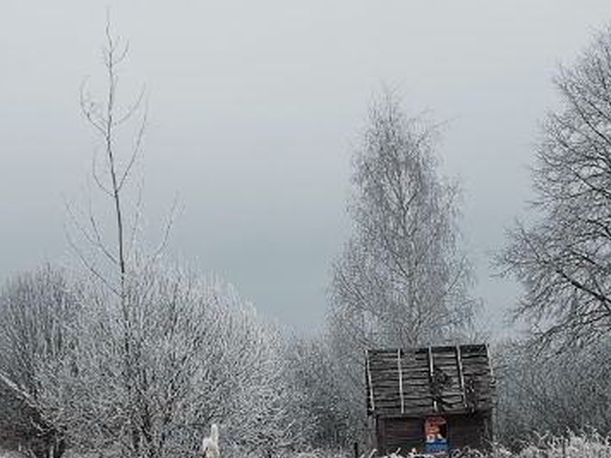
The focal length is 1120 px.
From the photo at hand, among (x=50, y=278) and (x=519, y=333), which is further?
(x=50, y=278)

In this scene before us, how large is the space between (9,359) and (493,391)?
1544 cm

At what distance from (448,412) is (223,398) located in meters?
4.50

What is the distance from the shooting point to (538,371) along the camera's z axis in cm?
1886

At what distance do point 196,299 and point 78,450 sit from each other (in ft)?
28.8

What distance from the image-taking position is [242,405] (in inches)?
556

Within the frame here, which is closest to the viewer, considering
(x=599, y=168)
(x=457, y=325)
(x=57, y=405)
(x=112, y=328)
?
(x=112, y=328)

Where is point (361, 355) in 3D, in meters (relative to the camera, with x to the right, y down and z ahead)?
(1.14, 2.64, 22.94)

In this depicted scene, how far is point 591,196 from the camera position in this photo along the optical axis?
59.3 ft

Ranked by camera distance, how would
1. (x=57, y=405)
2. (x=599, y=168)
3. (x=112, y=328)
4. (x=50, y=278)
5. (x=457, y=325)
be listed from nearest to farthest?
1. (x=112, y=328)
2. (x=57, y=405)
3. (x=599, y=168)
4. (x=457, y=325)
5. (x=50, y=278)

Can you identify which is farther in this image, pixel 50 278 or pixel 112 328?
pixel 50 278

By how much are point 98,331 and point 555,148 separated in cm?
1007

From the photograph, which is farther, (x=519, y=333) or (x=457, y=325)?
(x=457, y=325)

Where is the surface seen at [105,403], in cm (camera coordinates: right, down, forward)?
(-182, 159, 1000)

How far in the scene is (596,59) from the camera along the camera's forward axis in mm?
18714

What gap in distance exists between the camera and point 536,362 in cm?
1857

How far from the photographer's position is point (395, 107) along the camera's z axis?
24.7 m

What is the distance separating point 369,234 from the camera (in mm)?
23666

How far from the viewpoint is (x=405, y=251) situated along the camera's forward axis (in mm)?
23325

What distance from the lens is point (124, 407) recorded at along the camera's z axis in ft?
31.5

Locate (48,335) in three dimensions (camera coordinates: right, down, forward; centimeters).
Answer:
(-623, 259, 2675)

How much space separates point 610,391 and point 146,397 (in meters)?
8.58

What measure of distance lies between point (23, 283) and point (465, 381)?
16915 mm
